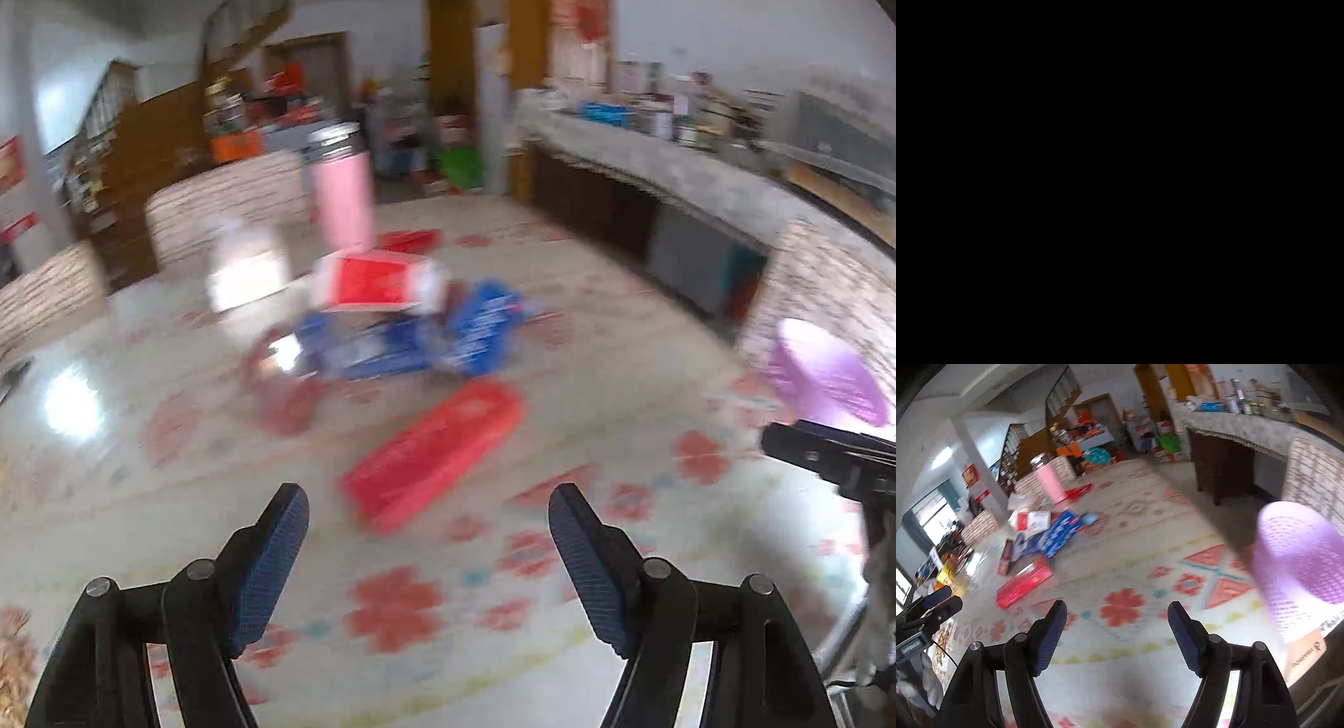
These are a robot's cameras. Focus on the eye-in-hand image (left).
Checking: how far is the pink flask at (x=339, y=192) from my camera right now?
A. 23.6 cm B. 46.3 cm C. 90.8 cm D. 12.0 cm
B
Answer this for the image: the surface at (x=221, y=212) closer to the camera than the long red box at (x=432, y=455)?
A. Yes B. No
B
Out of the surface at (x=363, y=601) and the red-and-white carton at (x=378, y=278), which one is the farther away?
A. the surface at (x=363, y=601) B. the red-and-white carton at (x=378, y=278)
B
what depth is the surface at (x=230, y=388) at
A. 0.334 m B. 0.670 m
A
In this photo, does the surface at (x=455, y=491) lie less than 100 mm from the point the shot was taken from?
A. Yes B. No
B
